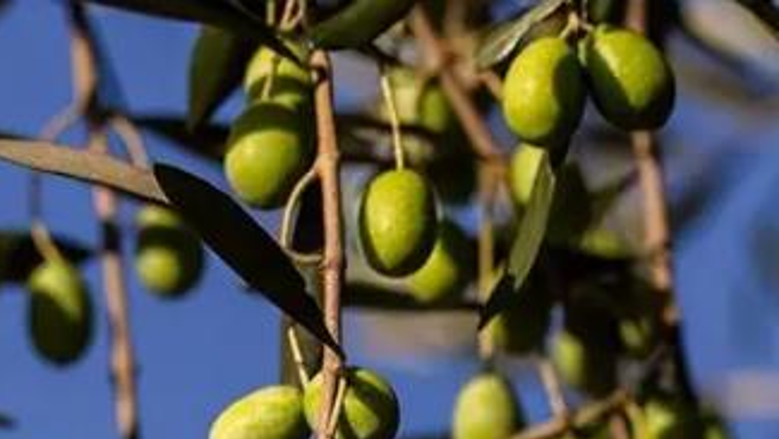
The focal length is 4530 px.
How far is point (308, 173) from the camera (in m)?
0.883
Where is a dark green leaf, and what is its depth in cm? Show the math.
Location: (243, 248)
Endpoints: (161, 164), (341, 353)
Size in the image = sqrt((341 - 161)^2 + (353 - 164)^2) = 261 px
Real size ≈ 4.7 cm
Depth = focal length * real size / size in the image = 4530 * 4.7 / 261 = 81.6 cm
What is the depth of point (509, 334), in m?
1.088
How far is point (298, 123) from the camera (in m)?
0.893
